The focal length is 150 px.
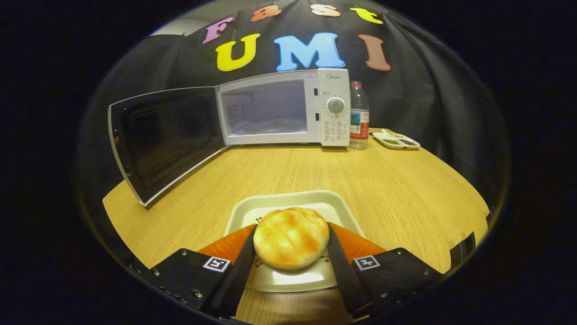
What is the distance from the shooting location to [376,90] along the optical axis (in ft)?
1.77

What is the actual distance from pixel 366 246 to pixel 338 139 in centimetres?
31.4

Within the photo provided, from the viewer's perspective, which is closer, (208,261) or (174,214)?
(208,261)

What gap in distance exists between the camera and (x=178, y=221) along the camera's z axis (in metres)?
0.19

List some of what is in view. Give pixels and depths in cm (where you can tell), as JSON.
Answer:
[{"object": "desk", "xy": [315, 176], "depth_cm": 28.5}, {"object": "bun", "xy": [291, 243], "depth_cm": 10.0}, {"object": "open microwave", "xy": [281, 109], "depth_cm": 38.6}, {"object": "black mounting block", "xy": [189, 275]}]

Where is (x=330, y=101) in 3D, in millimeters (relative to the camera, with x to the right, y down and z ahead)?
(88, -177, 304)

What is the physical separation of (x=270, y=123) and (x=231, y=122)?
0.410 feet

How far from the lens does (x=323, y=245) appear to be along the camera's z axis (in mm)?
105

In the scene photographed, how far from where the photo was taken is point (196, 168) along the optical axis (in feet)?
1.16

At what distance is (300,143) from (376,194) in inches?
11.05

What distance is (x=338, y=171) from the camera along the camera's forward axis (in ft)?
0.96

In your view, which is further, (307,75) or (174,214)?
(307,75)

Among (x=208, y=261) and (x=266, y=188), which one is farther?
(x=266, y=188)

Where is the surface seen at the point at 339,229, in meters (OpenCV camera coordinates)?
(0.043, 0.065, 0.121)

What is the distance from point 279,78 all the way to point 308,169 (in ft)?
0.88

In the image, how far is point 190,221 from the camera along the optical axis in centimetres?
18.8

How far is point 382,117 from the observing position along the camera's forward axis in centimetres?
60.3

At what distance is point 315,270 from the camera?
4.35 inches
